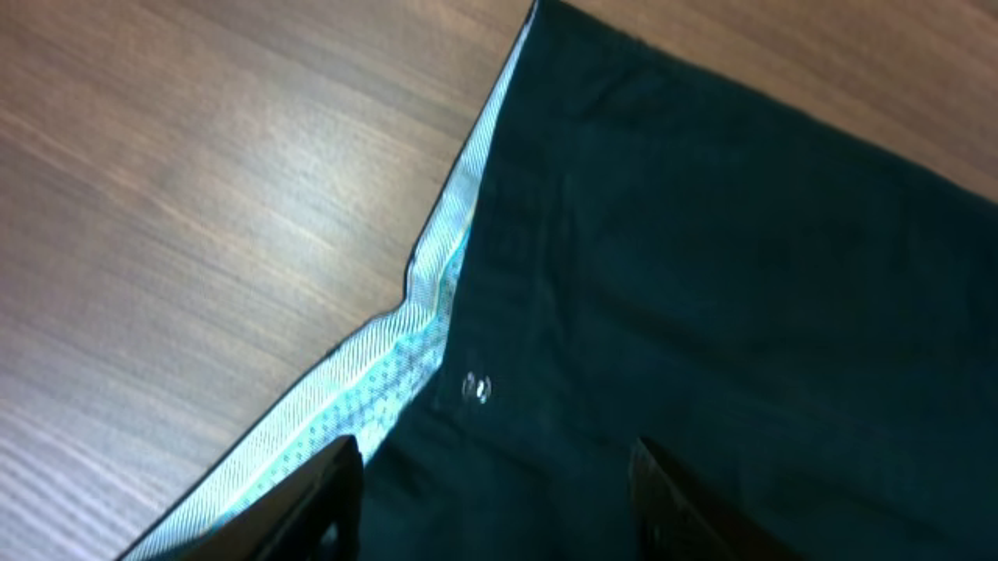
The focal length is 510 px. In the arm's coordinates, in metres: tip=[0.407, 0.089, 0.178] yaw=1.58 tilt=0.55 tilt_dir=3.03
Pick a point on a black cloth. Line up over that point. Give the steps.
Black cloth: at (725, 296)
Where the gripper would land: (473, 371)
Error right in the image ≈ 0.149 m
Error up in the image ≈ 0.044 m
Image right, in the arm's axes = (cos(yaw), sin(yaw)) = (cos(1.58), sin(1.58)) = (-0.009, 1.000)
Image up, in the arm's axes = (-sin(yaw), cos(yaw)) = (-1.000, -0.009)
Move = error right * image right + error up * image up = 0.149 * (-0.009, 1.000) + 0.044 * (-1.000, -0.009) = (-0.045, 0.149) m
New position = tip + move = (0.407, 0.089) + (-0.045, 0.149) = (0.362, 0.238) m
Length of the move = sqrt((-0.045)^2 + 0.149^2) = 0.156 m
Lined up before the move (within 0.02 m)? 0.156 >= 0.02, so no
